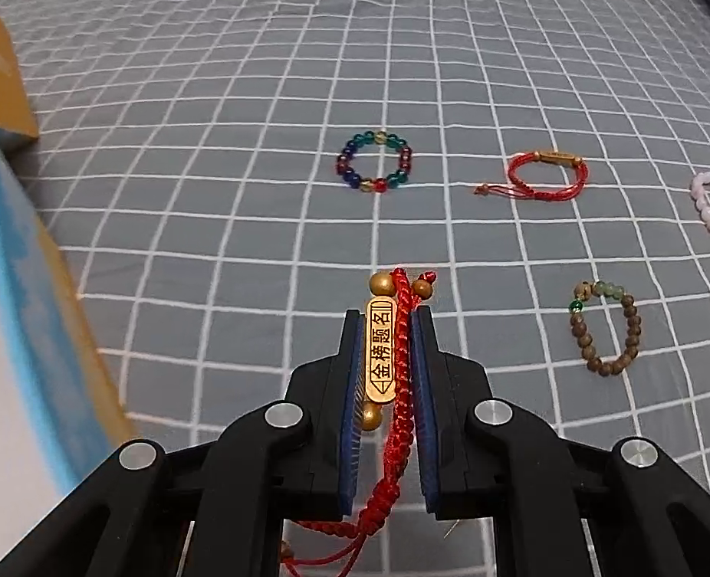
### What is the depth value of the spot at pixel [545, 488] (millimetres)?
about 60 millimetres

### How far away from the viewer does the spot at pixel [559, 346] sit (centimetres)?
about 26.3 centimetres

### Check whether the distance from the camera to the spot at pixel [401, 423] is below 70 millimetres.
no

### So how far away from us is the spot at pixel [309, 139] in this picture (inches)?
about 14.5 inches

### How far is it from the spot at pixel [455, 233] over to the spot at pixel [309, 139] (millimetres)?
about 146 millimetres

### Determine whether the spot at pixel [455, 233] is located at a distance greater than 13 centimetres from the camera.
yes

